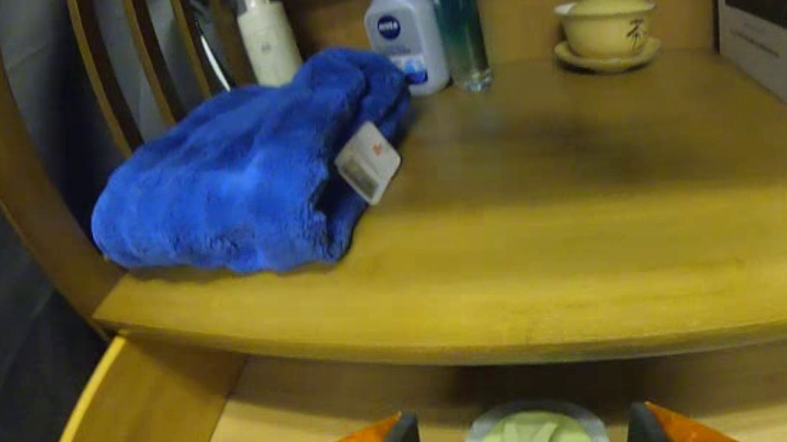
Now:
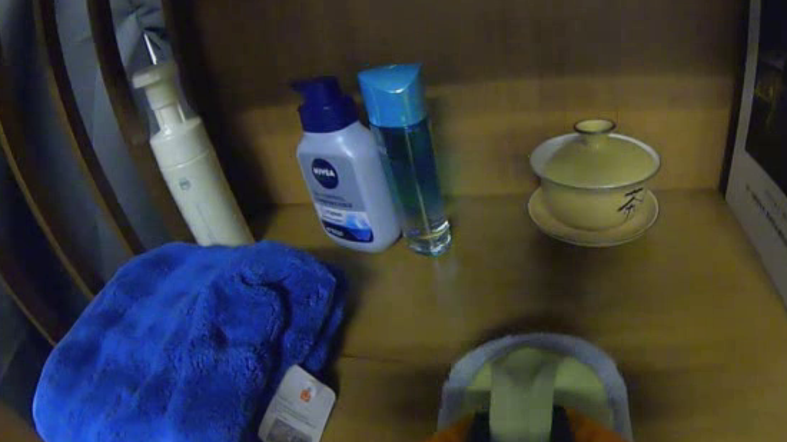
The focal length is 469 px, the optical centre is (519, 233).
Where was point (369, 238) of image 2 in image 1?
[424, 79]
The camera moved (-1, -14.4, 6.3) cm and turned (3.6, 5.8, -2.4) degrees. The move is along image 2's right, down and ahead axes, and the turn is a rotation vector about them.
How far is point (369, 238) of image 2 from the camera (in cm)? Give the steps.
In image 1: (424, 79)
Lens distortion: too large to triangulate
Estimated depth ≈ 35.1 cm
